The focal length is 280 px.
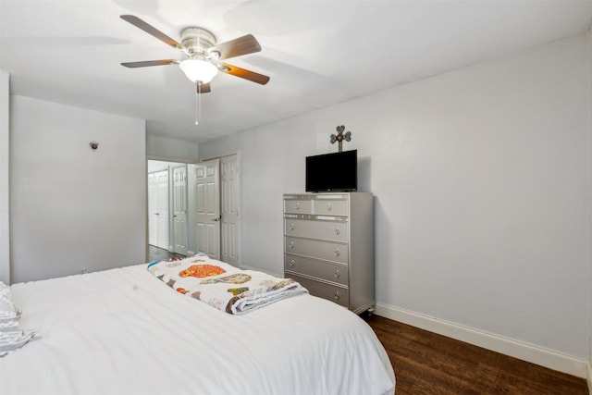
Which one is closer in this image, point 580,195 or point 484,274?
point 580,195

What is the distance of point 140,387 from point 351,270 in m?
2.12

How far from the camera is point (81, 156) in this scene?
140 inches

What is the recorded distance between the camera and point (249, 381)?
0.98 metres

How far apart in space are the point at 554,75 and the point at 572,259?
1371mm

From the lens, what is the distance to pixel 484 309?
2.39 meters

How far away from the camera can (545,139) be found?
2.13 m

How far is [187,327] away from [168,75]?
2.30 metres

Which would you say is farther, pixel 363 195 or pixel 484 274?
pixel 363 195

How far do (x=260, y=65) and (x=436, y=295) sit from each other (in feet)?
8.76

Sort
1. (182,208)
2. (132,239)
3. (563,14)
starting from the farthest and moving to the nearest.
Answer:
(182,208)
(132,239)
(563,14)

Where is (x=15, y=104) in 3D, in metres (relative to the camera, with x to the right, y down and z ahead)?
(-3.12, -1.03, 3.10)

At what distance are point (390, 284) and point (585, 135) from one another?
1.98 meters

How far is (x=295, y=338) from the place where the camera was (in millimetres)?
1221

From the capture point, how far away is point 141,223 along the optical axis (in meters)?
4.01

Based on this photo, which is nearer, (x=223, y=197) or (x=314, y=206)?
(x=314, y=206)

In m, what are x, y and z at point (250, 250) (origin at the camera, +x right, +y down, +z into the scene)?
(-0.75, 0.86, 4.58)

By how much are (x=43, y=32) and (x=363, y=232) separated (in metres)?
3.03

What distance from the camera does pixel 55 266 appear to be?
3.32 metres

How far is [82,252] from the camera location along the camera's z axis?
3518 mm

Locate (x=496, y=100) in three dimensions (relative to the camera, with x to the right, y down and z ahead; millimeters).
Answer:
(1681, -815, 2346)

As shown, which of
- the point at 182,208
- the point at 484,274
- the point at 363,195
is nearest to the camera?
the point at 484,274

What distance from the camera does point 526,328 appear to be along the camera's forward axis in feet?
7.21
